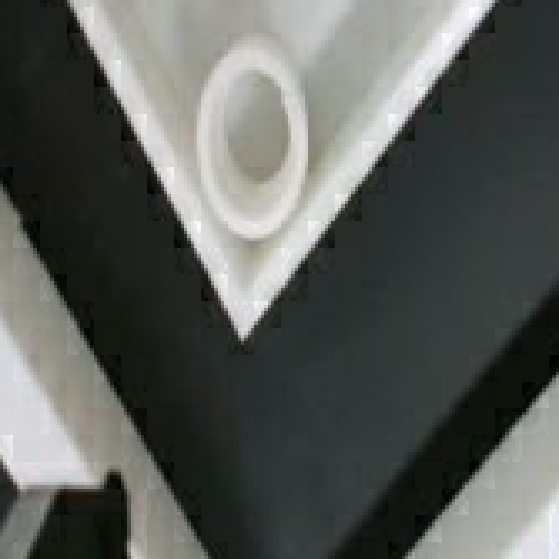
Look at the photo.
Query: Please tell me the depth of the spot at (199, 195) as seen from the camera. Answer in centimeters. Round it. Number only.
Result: 15
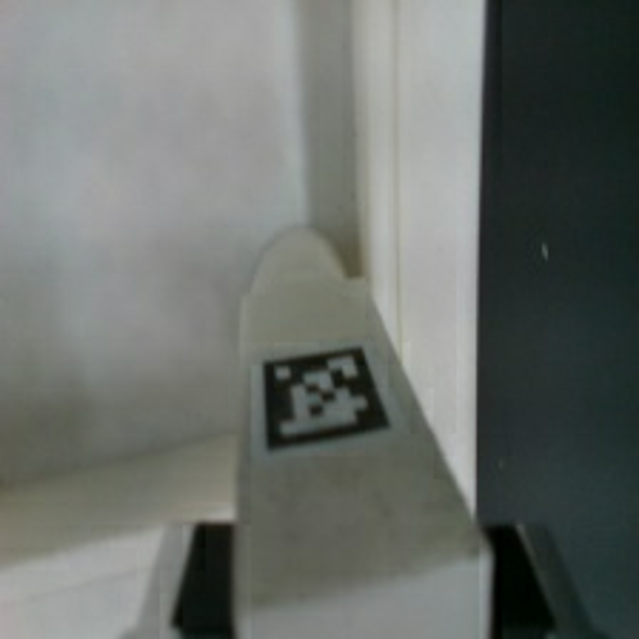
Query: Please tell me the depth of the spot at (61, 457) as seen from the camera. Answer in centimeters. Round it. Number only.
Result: 14
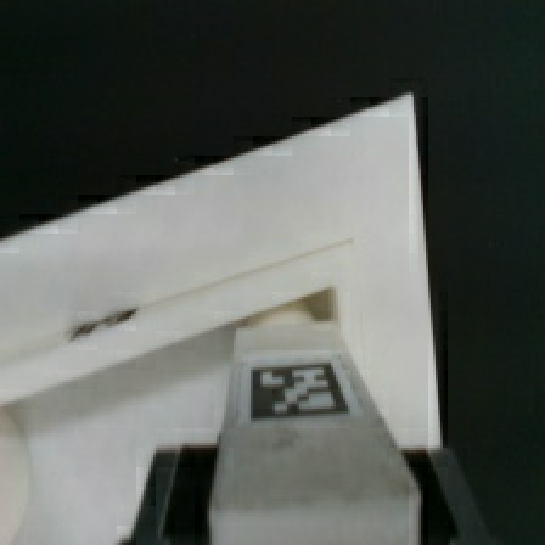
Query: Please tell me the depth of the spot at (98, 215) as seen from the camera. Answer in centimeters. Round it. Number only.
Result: 12
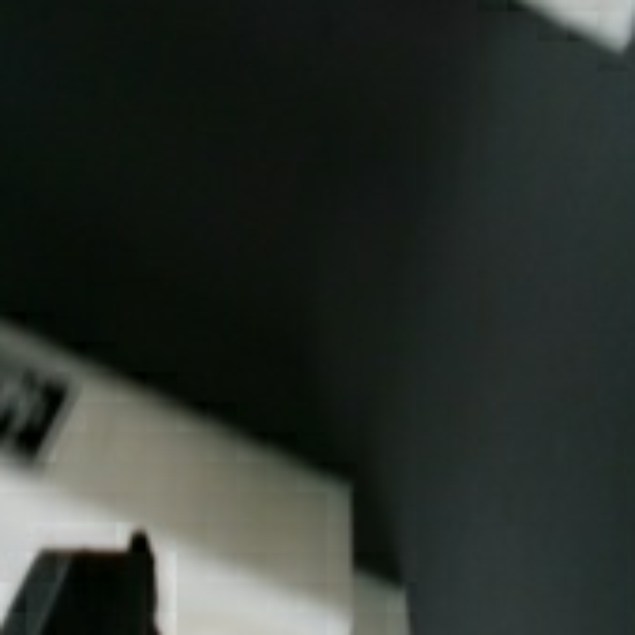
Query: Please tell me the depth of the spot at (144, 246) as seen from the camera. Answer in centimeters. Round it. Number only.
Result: 15
